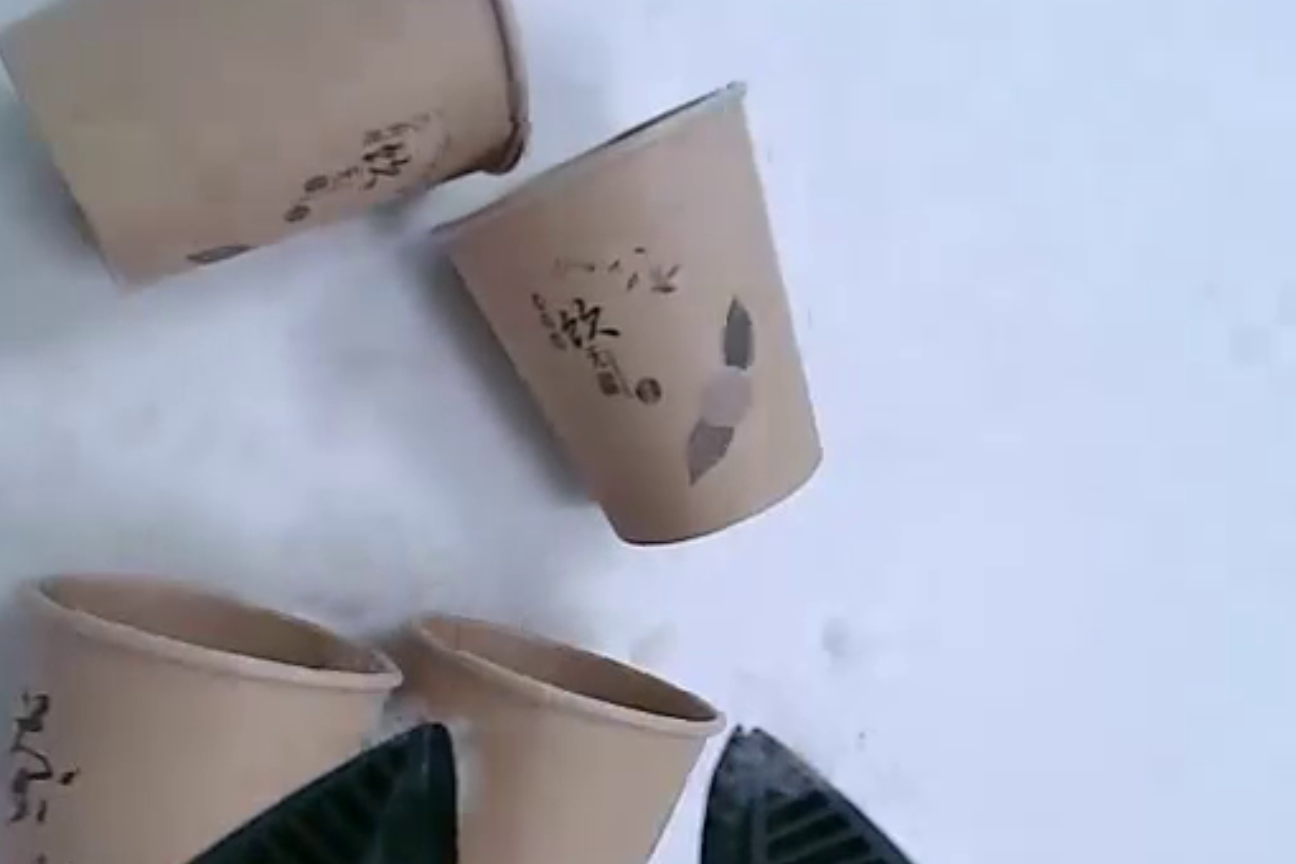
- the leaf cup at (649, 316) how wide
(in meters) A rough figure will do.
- Probably around 0.06 m.
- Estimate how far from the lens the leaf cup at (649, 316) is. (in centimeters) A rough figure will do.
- I'd estimate 22 cm.
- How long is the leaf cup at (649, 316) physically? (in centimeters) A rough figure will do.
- Approximately 8 cm.
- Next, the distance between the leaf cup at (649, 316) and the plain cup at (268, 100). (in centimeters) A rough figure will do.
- Around 8 cm, point to point.
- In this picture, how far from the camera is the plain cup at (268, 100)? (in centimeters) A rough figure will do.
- Maybe 20 cm.
